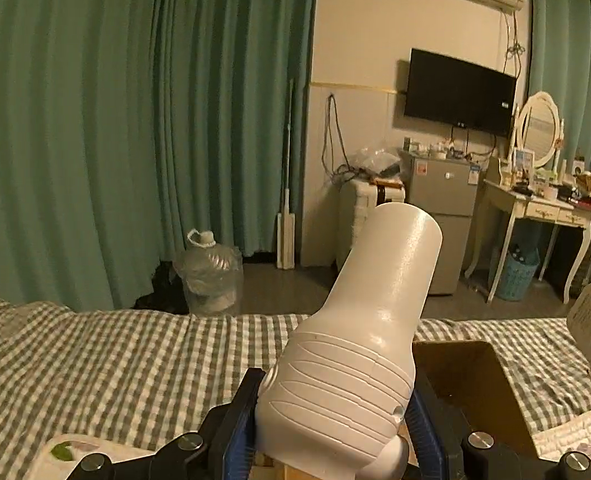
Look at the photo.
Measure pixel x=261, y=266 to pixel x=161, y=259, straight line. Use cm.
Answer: 66.2 cm
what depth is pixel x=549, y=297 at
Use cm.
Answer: 184.1 cm
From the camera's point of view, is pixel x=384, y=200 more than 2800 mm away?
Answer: no
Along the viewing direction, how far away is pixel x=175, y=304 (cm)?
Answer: 173.0 cm
